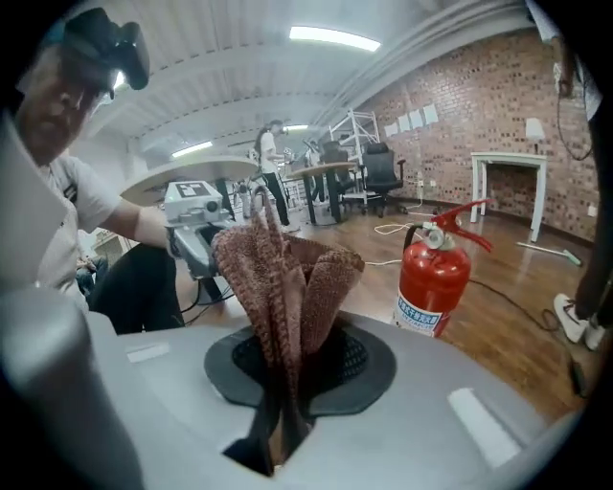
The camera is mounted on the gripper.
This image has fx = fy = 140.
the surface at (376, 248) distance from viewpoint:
103 cm
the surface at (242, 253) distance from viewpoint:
8 cm
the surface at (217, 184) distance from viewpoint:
84 cm
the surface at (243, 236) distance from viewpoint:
8 cm
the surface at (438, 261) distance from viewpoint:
18 cm
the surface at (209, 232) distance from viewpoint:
19 cm
